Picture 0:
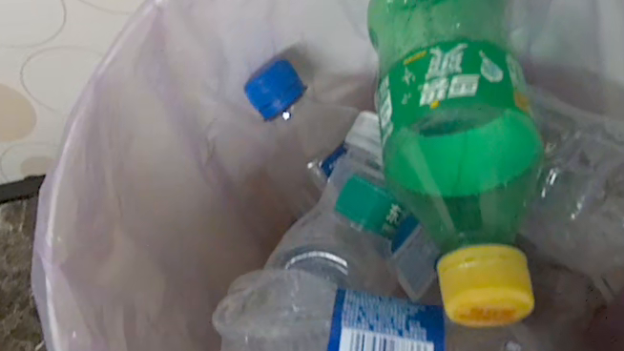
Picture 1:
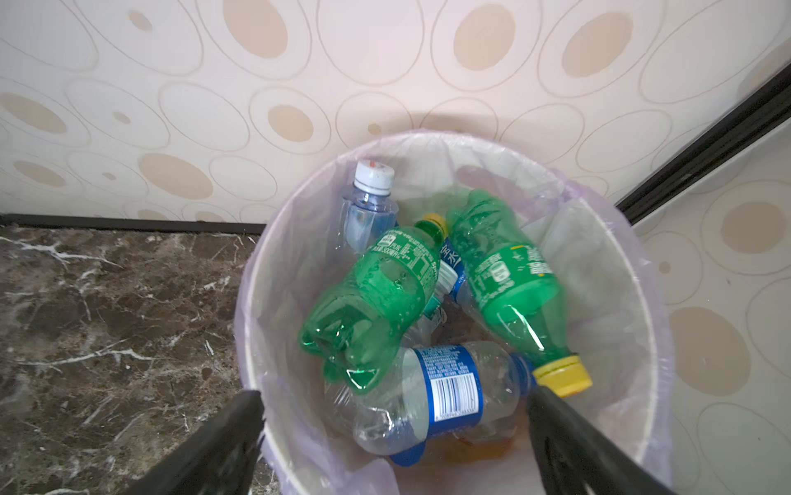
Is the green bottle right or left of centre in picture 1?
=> right
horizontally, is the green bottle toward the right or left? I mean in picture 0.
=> right
